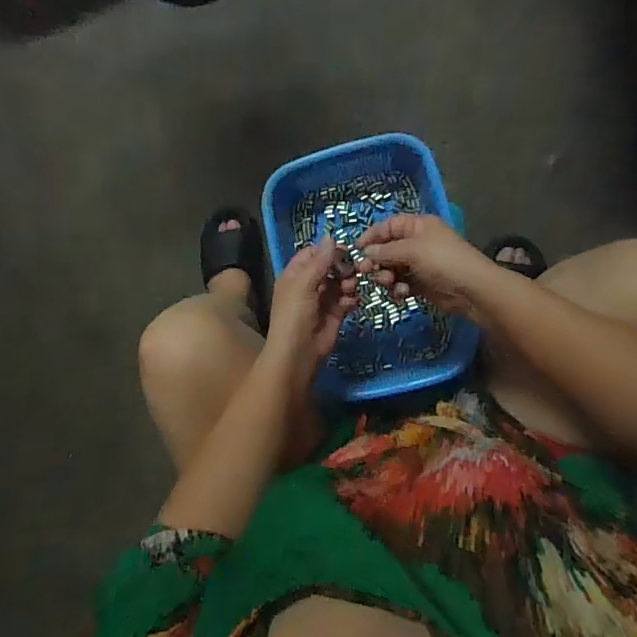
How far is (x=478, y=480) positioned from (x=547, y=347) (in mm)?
130

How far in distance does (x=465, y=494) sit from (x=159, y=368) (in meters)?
0.30

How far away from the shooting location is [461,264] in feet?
1.25

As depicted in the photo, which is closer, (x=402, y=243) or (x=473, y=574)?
(x=473, y=574)

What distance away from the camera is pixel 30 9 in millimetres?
1053

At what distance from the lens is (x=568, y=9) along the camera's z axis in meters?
0.74

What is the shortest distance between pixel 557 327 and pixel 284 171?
1.151 ft

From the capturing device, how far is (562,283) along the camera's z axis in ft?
1.47

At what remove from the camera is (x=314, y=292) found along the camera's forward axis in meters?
0.43

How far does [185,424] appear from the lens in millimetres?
461

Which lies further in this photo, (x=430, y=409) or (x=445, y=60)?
(x=445, y=60)

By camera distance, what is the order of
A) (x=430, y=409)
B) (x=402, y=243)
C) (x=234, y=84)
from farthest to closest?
(x=234, y=84) → (x=430, y=409) → (x=402, y=243)

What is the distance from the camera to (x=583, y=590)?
0.735 feet

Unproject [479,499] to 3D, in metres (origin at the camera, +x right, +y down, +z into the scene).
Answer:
(0.099, 0.111, 0.284)

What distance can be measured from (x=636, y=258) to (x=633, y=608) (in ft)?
0.93

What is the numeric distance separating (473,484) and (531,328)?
0.14 meters

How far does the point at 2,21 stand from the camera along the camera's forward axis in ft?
3.38

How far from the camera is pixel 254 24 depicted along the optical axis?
0.95 m

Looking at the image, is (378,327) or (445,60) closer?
(378,327)

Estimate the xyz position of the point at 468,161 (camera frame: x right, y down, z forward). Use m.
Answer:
(0.285, -0.299, 0.877)

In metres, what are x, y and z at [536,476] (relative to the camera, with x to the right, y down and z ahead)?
(0.155, 0.112, 0.328)

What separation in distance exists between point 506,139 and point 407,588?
81.9 centimetres

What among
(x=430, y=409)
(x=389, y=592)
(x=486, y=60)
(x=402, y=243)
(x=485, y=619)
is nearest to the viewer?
(x=485, y=619)
